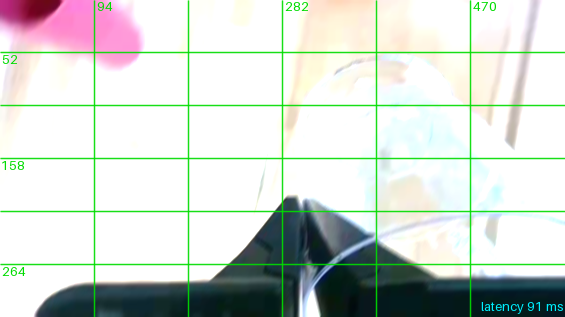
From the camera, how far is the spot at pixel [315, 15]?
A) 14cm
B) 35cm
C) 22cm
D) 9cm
B
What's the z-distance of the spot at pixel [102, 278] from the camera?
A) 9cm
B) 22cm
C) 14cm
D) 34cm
D
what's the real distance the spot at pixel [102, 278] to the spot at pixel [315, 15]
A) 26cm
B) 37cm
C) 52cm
B
